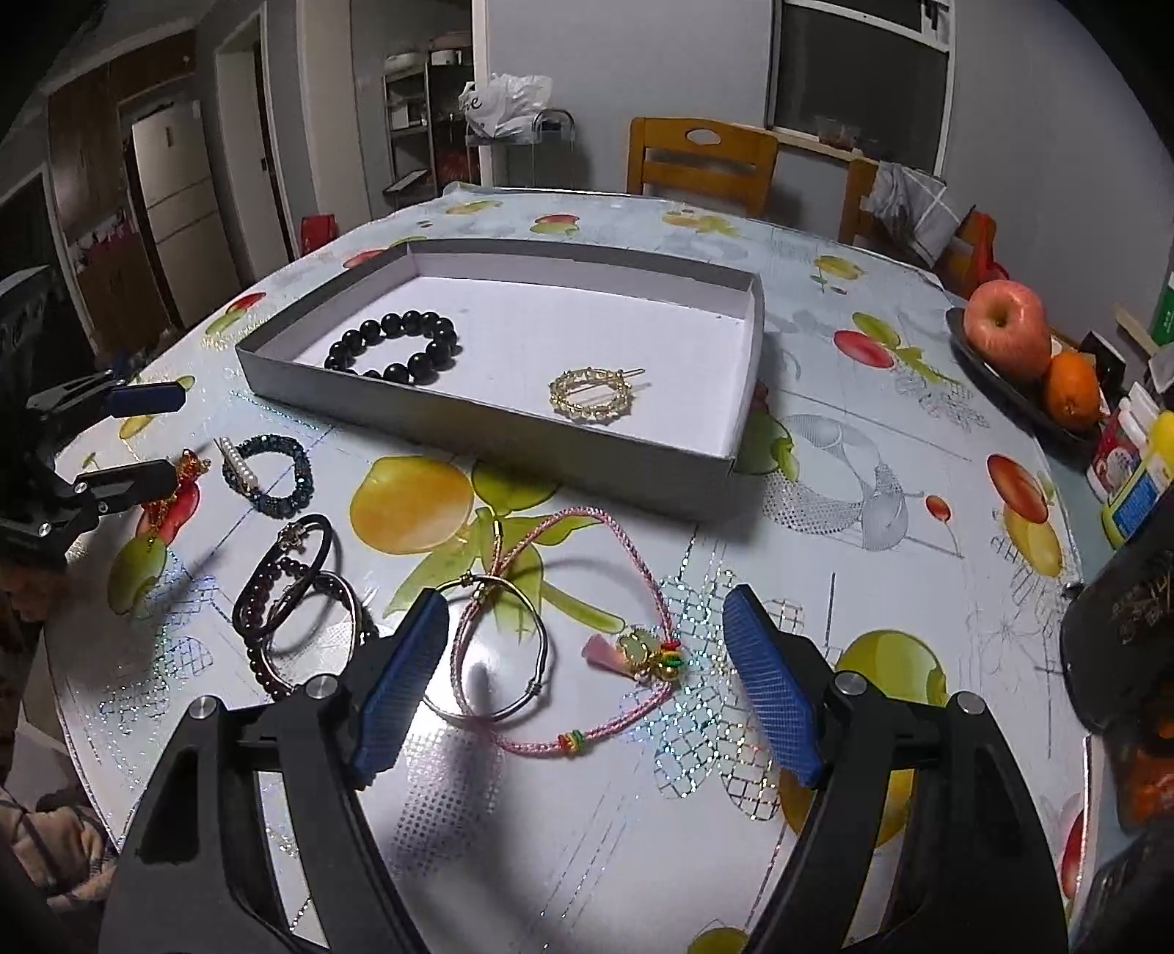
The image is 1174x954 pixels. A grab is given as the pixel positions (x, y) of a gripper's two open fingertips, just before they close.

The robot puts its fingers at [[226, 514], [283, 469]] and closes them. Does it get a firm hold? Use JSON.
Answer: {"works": true}

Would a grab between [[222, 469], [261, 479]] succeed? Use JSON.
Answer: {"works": false, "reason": "finger_hits_object"}

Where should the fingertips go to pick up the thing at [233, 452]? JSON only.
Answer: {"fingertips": [[215, 492], [261, 451]]}

